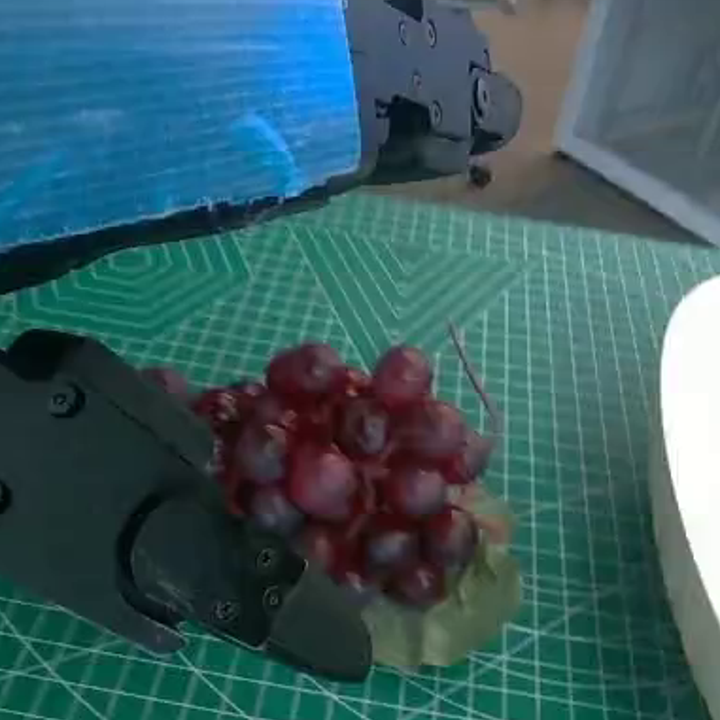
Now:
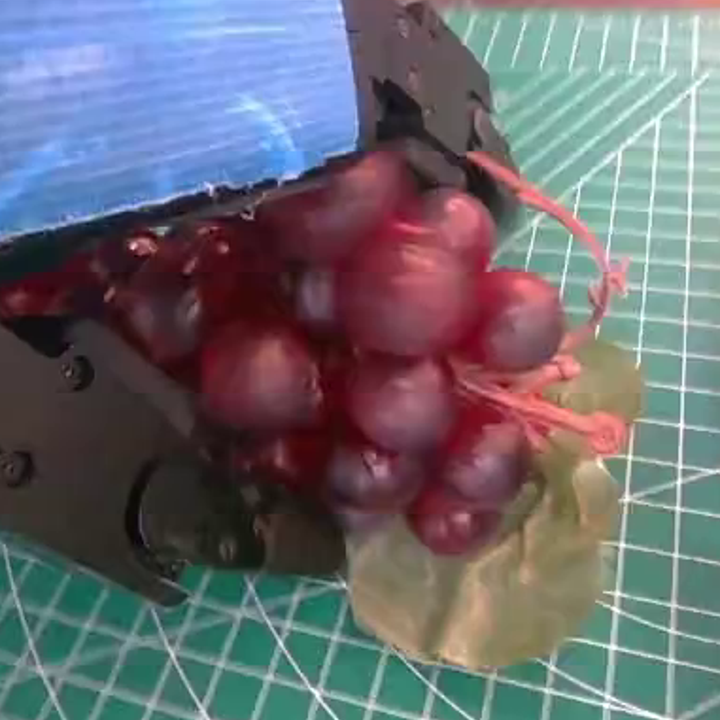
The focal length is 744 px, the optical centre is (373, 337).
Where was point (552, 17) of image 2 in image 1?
[433, 210]
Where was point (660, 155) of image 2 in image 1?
[509, 315]
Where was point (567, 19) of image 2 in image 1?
[443, 213]
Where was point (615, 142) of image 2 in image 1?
[482, 305]
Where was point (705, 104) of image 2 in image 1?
[533, 284]
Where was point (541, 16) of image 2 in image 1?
[424, 208]
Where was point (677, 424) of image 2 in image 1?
[529, 480]
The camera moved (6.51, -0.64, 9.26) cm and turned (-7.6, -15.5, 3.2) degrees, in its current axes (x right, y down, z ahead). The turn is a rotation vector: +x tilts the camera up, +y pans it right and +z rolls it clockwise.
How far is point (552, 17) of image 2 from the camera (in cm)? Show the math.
Match in image 1: (433, 210)
Lens distortion: small
Without the rotation = (433, 210) rotated by (7.6, 15.5, -3.2) degrees = (640, 84)
Parallax in x = 640 - 552 = 88 px
Pixels from centre = 640 - 373 = 267 px
Depth = (focal length * move right - pixels from centre * move ahead) / parallax = (744 * 6.51 - 267 * 9.26) / 88 = (4843.44 - 2472.42) / 88 = 2371.02 / 88 = 26.9 cm
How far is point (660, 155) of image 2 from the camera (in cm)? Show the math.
Match in image 1: (509, 315)
Lens distortion: small
Without the rotation = (509, 315) rotated by (7.6, 15.5, -3.2) degrees = (733, 193)
Parallax in x = 733 - 660 = 73 px
Pixels from centre = 733 - 373 = 360 px
Depth = (focal length * move right - pixels from centre * move ahead) / parallax = (744 * 6.51 - 360 * 9.26) / 73 = (4843.44 - 3333.6) / 73 = 1509.84 / 73 = 20.7 cm
